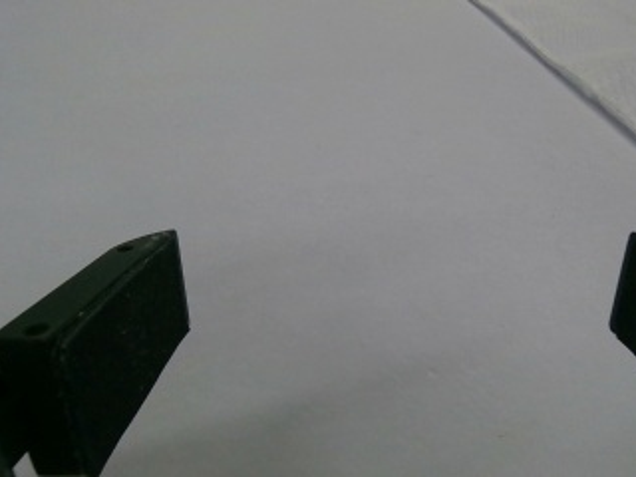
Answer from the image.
Say which is nearer to the lens: the spot at (344,378) or the spot at (247,122). Tell me briefly.
Answer:
That's the spot at (344,378).
Say which is nearer to the lens: the spot at (589,205) or the spot at (8,239). Tell me briefly.
Answer:
That's the spot at (8,239).
If I'm looking through this camera, how far away is the spot at (448,291)? Tell me briefly.
Answer:
Somewhere near 0.167 m.
Estimate the camera's range to the spot at (539,257). Tell me briefly.
Answer:
Estimated at 0.179 m.
Judging from the image, how far is the spot at (317,219) from the spot at (8,239)? Tell me briefly.
Answer:
Around 0.118 m, point to point.
